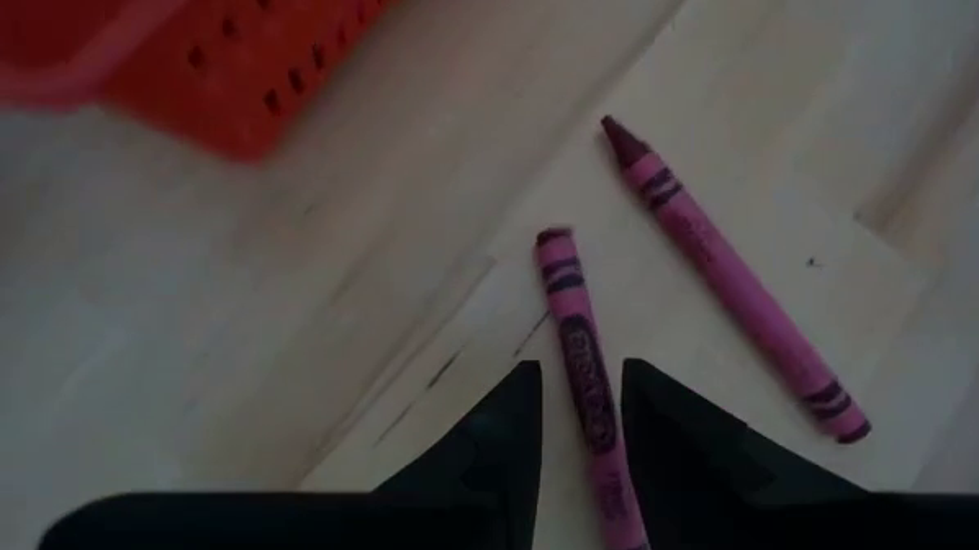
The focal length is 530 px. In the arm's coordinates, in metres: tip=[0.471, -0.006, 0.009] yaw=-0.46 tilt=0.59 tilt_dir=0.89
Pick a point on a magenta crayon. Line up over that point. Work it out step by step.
Magenta crayon: pixel (762, 318)
Going straight down, the gripper lands at: (577, 382)
Offset right in the image ≈ 0.044 m
Offset up in the image ≈ 0.015 m
Image right, in the arm's axes = (cos(yaw), sin(yaw)) = (cos(-0.46), sin(-0.46)) = (0.896, -0.444)
Image up, in the arm's axes = (-sin(yaw), cos(yaw)) = (0.444, 0.896)
Move = offset right × image right + offset up × image up = 0.044 × (0.896, -0.444) + 0.015 × (0.444, 0.896) = (0.046, -0.006) m
Target = tip + move = (0.471, -0.006) + (0.046, -0.006) = (0.517, -0.012) m
Distance to move = √(0.046² + (-0.006)²) = 0.046 m
Lined up before the move (within 0.02 m)? 0.046 ≥ 0.02, so no
